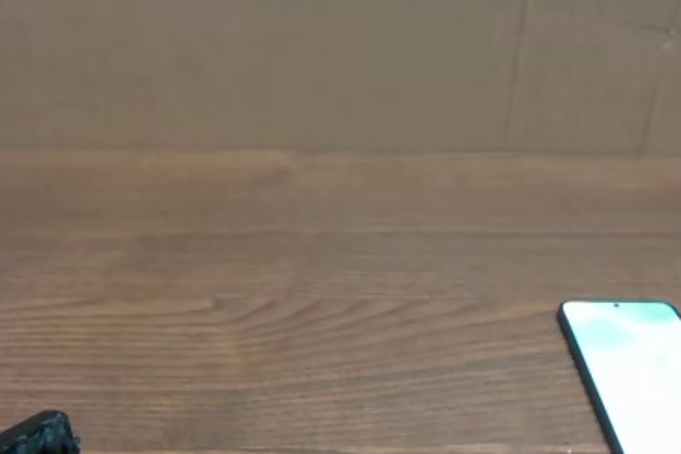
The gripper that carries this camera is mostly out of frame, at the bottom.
Prompt: Where does the phone seen at [650, 374] sit, left or right, with respect to the gripper?
a) right b) left
Response: a

Prompt: how far do I still have to push forward to be even with the phone seen at [650, 374]
a) 119 millimeters b) 199 millimeters
Response: b

